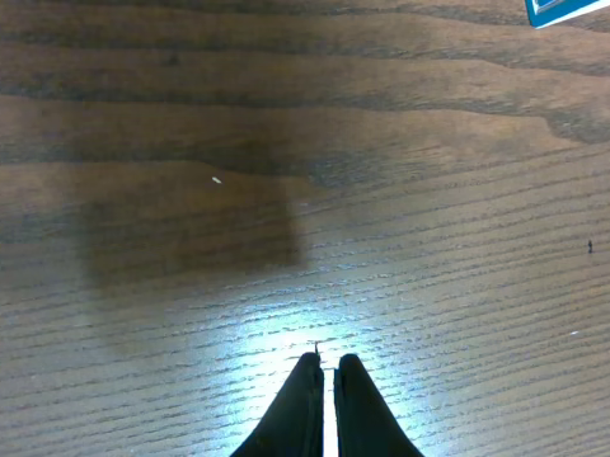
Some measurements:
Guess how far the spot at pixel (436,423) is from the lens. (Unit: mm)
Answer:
139 millimetres.
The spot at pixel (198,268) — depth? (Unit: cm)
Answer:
11.8 centimetres.
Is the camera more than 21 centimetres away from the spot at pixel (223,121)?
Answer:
No.
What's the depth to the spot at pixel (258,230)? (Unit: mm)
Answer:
119 millimetres.
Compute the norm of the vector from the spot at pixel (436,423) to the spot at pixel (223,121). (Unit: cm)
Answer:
12.0 centimetres.
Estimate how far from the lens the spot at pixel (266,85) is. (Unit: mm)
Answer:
113 millimetres.
